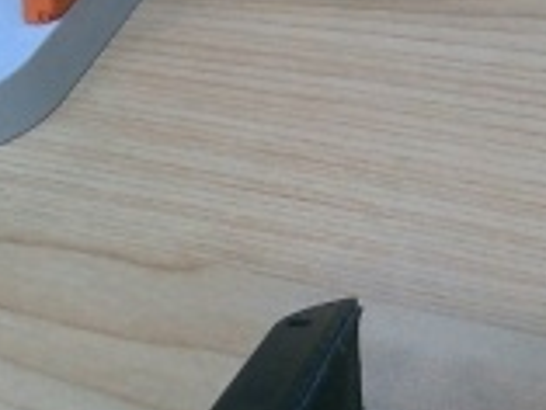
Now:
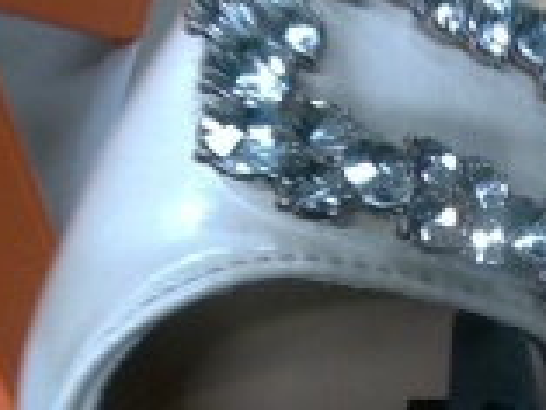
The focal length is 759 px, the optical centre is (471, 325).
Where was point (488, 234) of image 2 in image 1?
out of view
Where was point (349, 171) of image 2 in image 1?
out of view
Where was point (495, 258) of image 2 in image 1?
out of view
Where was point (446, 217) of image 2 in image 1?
out of view
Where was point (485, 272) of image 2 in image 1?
out of view
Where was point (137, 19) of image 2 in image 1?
out of view
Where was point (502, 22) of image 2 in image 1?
out of view
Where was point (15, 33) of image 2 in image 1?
out of view
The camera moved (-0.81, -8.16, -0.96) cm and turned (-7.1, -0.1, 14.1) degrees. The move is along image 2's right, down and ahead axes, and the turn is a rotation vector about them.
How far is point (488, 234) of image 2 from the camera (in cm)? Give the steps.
Same point in image 1: out of view, so can't triangulate
Depth by eye: about 9.2 cm
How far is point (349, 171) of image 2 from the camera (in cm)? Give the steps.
Same point in image 1: out of view, so can't triangulate
Depth by eye: about 8.5 cm
